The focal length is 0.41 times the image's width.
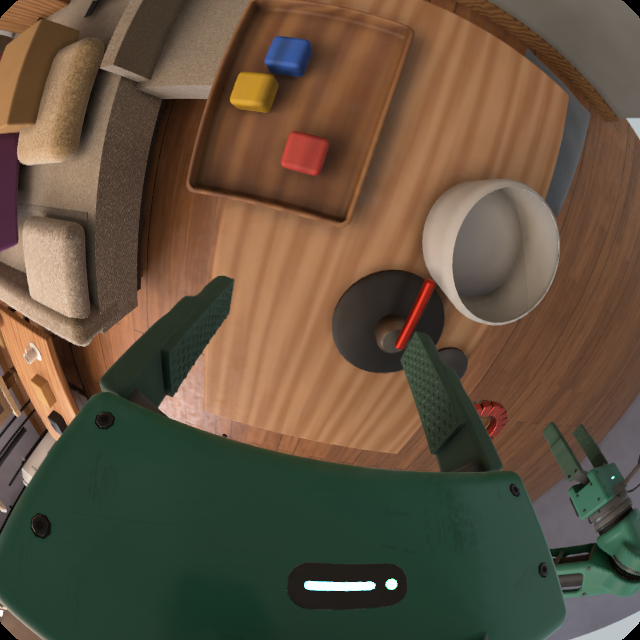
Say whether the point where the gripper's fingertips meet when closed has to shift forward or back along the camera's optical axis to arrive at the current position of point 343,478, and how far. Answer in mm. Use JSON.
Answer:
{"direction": "back", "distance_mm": 103}

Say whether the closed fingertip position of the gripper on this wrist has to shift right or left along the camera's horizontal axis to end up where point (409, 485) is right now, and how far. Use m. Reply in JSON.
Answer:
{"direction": "right", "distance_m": 0.016}

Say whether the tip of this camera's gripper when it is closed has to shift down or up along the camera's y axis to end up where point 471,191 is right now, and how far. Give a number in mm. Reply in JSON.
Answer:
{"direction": "up", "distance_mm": 163}

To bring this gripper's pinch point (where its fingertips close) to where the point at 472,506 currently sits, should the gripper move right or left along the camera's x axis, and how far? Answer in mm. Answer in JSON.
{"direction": "right", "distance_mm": 31}

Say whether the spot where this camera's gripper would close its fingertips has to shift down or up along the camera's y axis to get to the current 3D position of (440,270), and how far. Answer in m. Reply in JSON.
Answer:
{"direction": "up", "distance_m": 0.067}

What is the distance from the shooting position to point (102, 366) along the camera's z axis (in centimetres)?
165.9

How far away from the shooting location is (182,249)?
3.987 ft

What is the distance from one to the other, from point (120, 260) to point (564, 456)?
58.67 inches

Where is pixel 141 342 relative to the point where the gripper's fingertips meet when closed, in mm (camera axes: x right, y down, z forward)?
(-59, 6, -74)

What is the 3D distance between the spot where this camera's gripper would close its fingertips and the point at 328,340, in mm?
348

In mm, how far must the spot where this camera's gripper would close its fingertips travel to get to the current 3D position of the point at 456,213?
253

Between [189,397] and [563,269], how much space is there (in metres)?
2.690

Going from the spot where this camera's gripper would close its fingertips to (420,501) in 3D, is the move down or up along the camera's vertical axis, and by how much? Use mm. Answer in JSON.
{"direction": "down", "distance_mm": 34}

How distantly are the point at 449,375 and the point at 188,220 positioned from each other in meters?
1.359

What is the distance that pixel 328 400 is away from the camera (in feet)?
1.854

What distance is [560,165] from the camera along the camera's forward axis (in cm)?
74.2

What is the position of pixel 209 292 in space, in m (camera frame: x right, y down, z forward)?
(-0.051, -0.013, 0.114)

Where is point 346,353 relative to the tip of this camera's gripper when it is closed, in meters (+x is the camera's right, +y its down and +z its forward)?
(0.047, 0.060, 0.338)

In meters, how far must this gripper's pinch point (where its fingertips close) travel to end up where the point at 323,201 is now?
0.288

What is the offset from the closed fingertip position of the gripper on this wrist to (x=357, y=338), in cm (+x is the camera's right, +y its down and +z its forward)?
(6.5, 3.2, 32.2)
